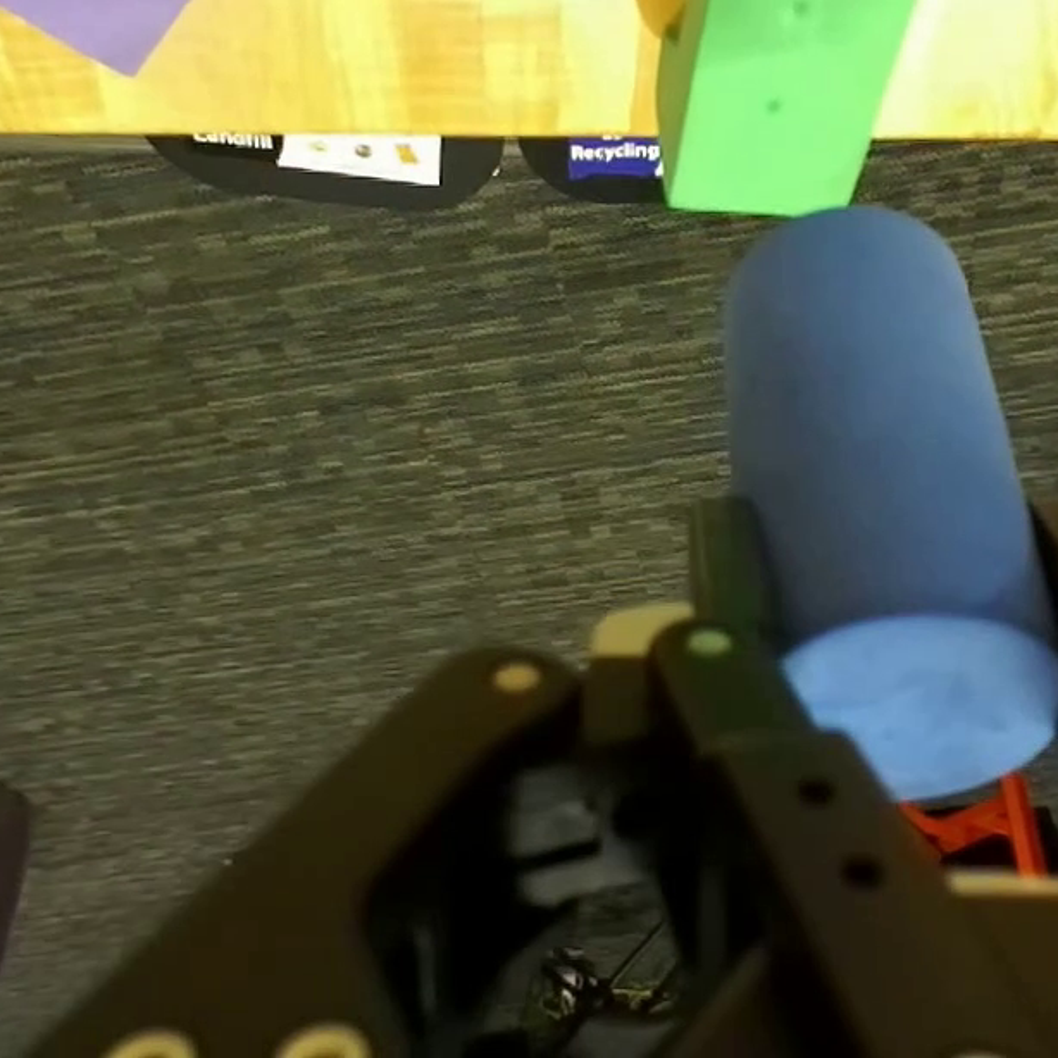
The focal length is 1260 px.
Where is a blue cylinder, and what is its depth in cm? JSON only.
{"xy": [872, 452], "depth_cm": 15.5}
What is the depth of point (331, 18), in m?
0.430
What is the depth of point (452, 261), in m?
2.026
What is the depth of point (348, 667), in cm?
304.3
